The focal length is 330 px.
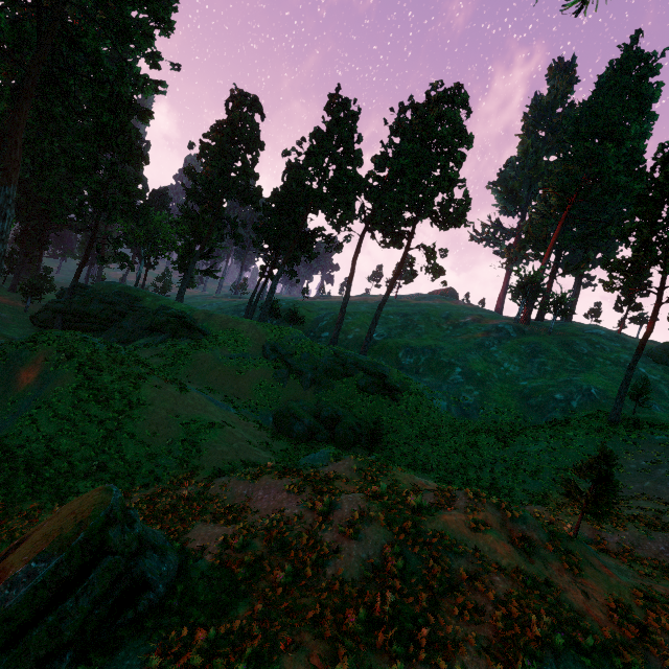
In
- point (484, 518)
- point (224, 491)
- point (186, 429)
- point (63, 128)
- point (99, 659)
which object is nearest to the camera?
point (99, 659)

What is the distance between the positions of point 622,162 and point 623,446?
55403 millimetres

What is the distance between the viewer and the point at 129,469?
1756cm

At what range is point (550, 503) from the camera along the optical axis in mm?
20766

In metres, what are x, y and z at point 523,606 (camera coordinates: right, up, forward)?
(4.82, -6.96, 8.55)

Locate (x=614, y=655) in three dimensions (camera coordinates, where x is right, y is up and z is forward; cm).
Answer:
(673, -774, 805)

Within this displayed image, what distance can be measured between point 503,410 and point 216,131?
48.7 meters

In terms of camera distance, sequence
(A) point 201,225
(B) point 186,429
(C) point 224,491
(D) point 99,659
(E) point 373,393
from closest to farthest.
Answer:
(D) point 99,659
(C) point 224,491
(B) point 186,429
(E) point 373,393
(A) point 201,225

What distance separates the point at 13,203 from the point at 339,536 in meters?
39.1

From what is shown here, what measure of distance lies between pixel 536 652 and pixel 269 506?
9778 mm

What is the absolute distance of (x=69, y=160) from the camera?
1452 inches

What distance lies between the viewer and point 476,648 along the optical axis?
756cm

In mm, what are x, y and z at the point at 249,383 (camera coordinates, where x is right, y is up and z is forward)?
(-7907, -4511, 31047)

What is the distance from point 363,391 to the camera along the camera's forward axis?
32.8m

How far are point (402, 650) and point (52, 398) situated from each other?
2349 cm

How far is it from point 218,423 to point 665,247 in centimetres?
3531

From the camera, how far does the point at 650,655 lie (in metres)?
8.31

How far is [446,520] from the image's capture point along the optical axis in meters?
11.7

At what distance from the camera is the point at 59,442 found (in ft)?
60.4

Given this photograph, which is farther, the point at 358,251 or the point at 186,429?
the point at 358,251

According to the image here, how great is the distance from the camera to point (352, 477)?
1628 cm

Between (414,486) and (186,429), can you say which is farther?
(186,429)
